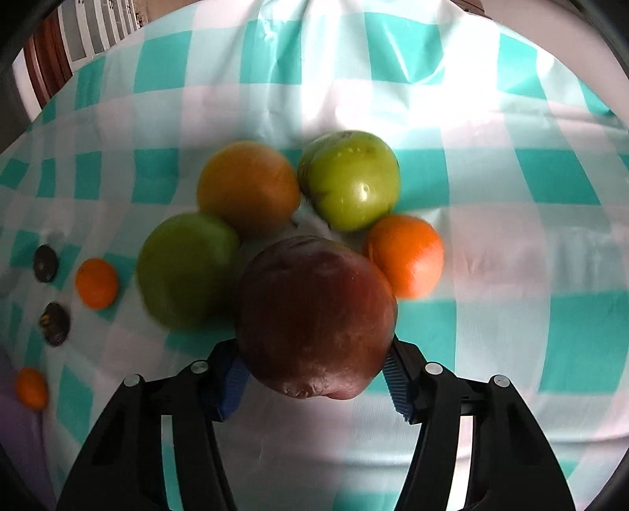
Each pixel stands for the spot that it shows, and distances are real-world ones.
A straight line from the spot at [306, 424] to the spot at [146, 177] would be 210 millimeters long.
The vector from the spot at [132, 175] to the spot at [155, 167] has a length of 28 millimeters.
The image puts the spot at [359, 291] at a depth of 76 millimeters.
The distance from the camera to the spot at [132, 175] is 158 millimeters.
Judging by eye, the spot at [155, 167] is 158 millimeters from the camera.
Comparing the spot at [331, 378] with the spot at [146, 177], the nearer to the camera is the spot at [331, 378].
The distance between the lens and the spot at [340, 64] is 117 millimeters.
